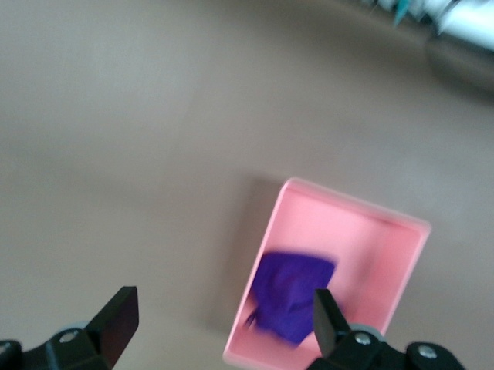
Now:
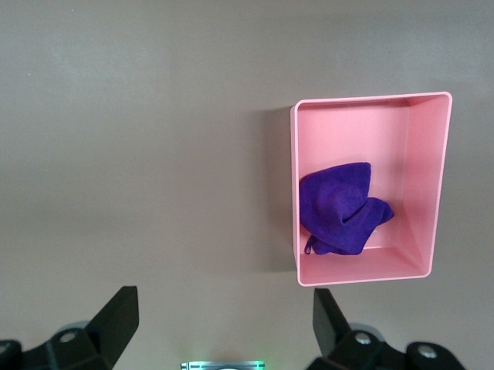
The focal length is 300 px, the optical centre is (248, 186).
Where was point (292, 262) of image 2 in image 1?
[228, 328]
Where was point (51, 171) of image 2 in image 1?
[40, 151]
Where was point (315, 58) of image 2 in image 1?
[319, 149]
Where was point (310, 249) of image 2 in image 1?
[251, 322]
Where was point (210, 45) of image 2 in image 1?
[232, 101]
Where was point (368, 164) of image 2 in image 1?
[332, 265]
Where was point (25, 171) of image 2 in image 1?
[16, 141]
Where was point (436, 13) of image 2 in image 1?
[436, 154]
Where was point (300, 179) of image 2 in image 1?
[265, 252]
